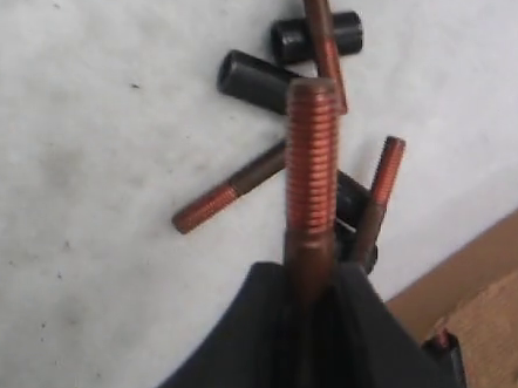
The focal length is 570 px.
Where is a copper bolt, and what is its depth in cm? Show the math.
Position in the image: (312, 97)
Opposite edges: (308, 305), (313, 79)
Size in pixels = sqrt((313 - 308)^2 + (305 - 79)^2) = 226 px
Physical size ≈ 4.2 cm
Depth = focal length * physical size / size in pixels = 570 * 4.2 / 226 = 10.6 cm
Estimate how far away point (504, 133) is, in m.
0.285
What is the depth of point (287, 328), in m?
0.106
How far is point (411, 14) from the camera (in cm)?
25.4
